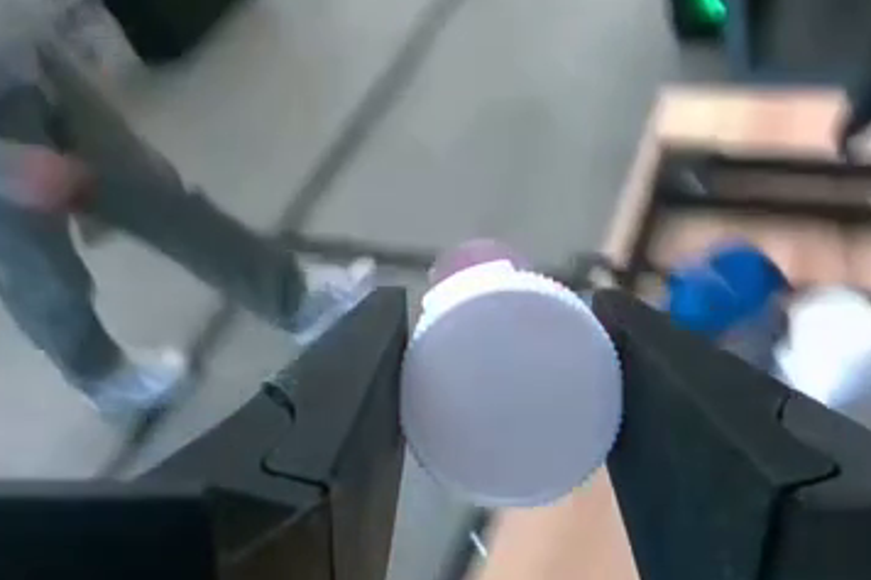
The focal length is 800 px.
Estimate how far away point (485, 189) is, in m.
2.185
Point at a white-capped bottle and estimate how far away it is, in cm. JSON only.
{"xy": [507, 385], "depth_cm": 8.9}
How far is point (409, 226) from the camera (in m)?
2.164
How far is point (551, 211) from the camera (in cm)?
204.0
